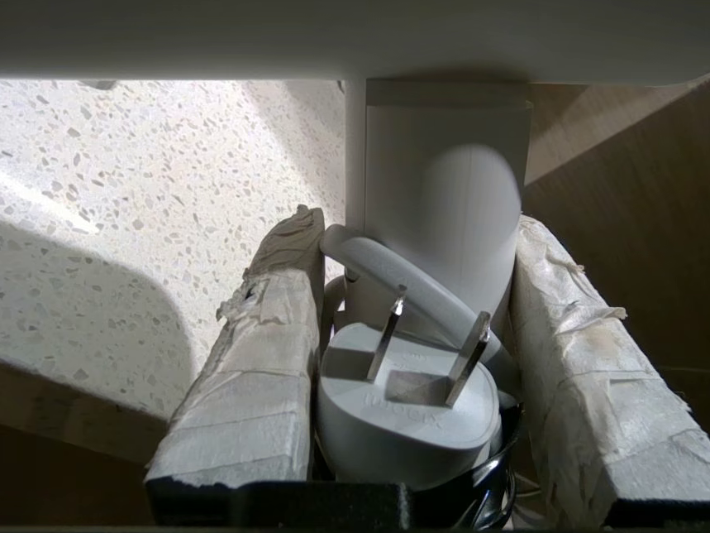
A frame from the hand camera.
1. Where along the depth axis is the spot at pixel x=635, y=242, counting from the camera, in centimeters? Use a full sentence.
Seen from the camera, the spot at pixel x=635, y=242 lies at a depth of 55.7 cm.
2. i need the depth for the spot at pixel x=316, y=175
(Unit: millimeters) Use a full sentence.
In camera coordinates, the spot at pixel x=316, y=175 has a depth of 370 mm.
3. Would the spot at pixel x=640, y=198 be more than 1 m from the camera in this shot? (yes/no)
no
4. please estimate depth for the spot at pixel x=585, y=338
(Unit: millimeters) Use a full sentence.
The distance between the lens and the spot at pixel x=585, y=338 is 84 mm.
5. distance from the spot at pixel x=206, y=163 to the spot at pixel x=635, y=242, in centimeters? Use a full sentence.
The spot at pixel x=635, y=242 lies at a distance from the spot at pixel x=206, y=163 of about 47.1 cm.
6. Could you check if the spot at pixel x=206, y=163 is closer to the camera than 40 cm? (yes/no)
yes
